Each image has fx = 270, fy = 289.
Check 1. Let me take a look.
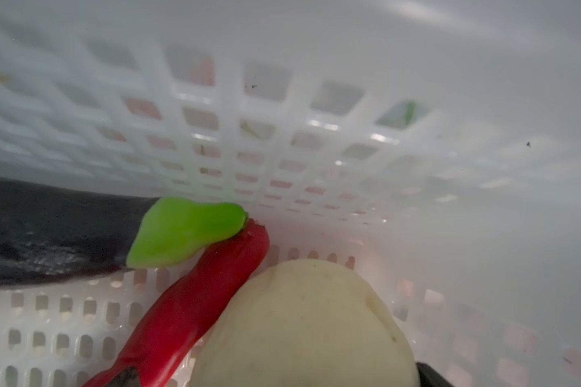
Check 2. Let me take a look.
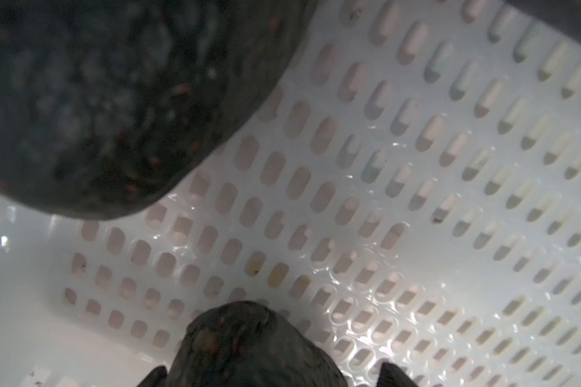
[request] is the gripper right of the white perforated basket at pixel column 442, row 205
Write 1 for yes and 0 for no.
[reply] 0
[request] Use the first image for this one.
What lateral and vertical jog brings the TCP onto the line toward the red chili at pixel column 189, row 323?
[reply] 3.0 cm to the left and 0.9 cm up should do it.
